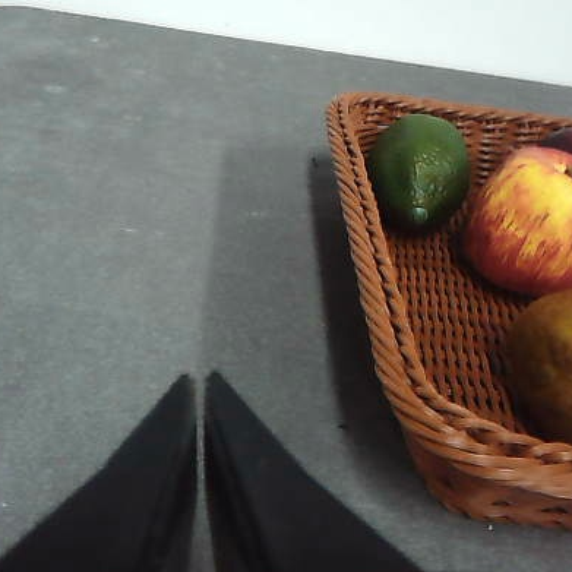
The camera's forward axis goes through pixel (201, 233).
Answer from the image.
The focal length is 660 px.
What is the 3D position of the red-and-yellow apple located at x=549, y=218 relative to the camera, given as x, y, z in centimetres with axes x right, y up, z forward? 16.0, 0.7, 30.8
